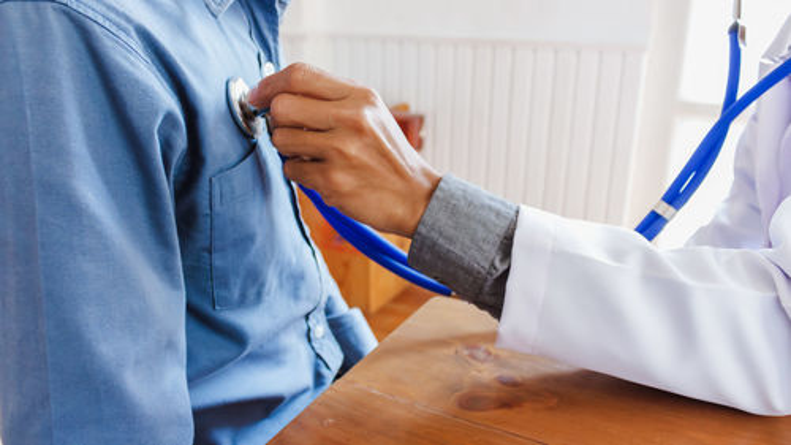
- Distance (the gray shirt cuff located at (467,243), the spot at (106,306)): 220 mm.
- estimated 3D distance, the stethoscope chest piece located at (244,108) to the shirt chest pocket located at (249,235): 88 mm.
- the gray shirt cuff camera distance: 538 mm.
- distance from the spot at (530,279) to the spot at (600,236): 59 mm.
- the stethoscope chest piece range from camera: 581 mm.
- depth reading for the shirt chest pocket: 595 mm.
